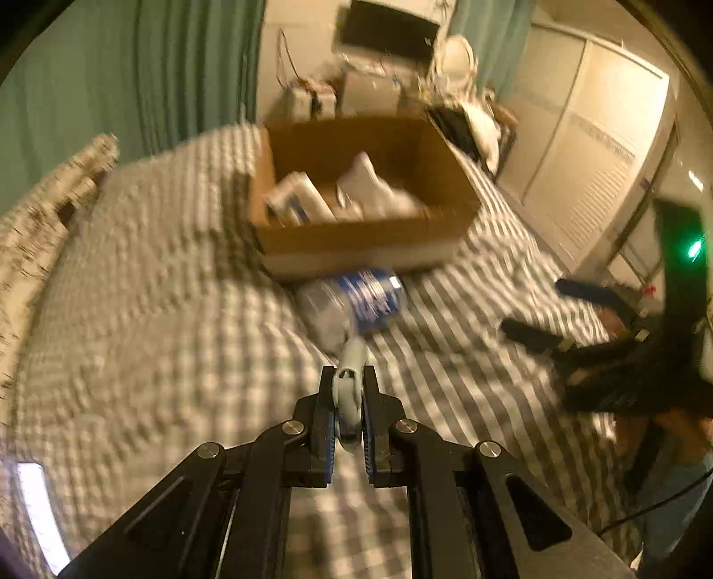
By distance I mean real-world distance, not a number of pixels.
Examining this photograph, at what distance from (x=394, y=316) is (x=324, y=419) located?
187 mm

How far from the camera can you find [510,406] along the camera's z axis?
168mm

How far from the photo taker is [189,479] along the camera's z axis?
0.051 meters

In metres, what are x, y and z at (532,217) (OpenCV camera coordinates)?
(1.699, -0.796, 1.981)

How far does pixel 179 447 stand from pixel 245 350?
0.087m

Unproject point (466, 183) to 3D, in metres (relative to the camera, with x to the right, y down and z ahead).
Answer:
(0.125, -0.125, 0.244)

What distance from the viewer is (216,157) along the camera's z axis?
0.317 m

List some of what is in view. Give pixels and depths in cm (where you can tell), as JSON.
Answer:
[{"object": "pale green folding hanger", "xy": [350, 392]}, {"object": "blue label", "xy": [357, 303], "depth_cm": 23.7}, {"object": "open cardboard box", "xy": [366, 243], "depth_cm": 24.6}]

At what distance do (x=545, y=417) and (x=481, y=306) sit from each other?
0.126 metres

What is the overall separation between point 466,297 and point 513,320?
0.385 ft

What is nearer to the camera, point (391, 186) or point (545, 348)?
point (545, 348)

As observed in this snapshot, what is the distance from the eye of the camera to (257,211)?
0.233 meters

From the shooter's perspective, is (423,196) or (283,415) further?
(423,196)

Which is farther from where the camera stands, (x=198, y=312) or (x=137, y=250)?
(x=137, y=250)

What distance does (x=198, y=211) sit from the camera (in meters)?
0.277

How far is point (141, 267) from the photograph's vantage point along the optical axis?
0.872ft

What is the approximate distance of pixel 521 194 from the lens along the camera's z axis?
6.684ft

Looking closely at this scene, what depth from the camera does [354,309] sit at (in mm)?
236
